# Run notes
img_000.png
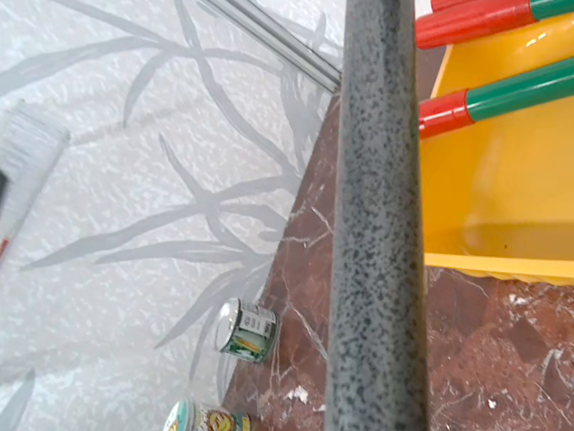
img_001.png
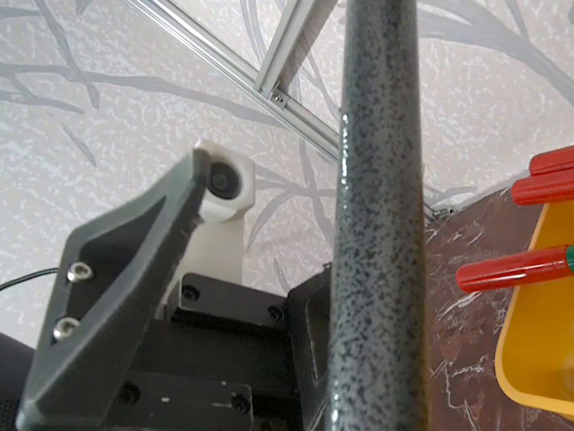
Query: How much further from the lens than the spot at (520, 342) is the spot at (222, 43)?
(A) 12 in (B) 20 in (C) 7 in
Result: (B) 20 in
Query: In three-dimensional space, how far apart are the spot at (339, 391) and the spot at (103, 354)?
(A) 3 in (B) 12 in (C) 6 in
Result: (A) 3 in
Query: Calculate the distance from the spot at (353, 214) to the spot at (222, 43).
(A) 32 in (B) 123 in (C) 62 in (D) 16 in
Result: (A) 32 in
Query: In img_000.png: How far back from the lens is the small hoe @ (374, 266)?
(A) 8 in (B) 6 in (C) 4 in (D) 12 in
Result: (C) 4 in
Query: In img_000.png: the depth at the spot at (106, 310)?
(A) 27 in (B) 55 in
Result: (A) 27 in
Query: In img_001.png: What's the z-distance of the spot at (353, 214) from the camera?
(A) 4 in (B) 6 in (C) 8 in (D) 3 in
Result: (A) 4 in
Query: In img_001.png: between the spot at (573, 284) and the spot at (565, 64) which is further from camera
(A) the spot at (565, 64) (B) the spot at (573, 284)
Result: (A) the spot at (565, 64)
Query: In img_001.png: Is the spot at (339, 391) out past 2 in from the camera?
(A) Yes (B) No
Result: (A) Yes
